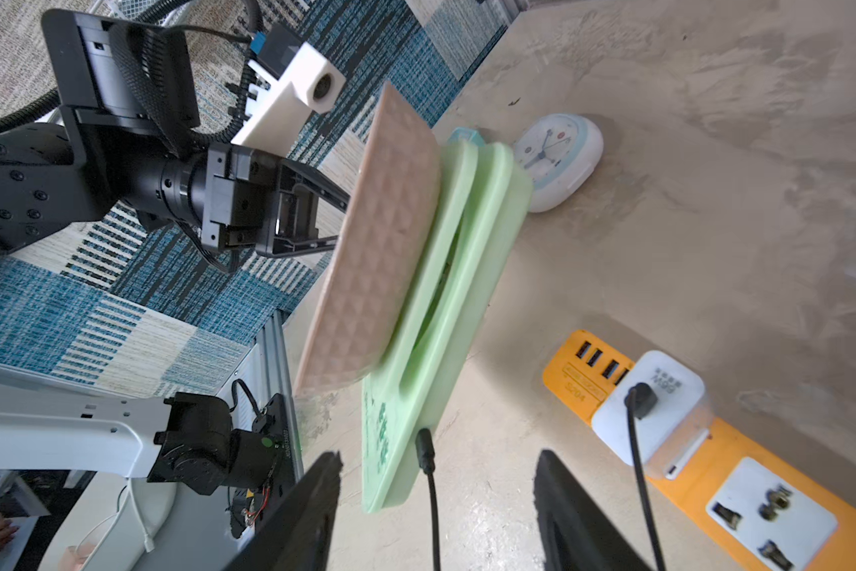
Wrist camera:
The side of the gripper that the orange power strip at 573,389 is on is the right.
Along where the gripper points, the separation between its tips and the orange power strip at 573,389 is 0.120 m.
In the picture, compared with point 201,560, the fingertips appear higher.
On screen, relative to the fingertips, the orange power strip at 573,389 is higher.
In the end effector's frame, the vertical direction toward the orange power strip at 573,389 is down.
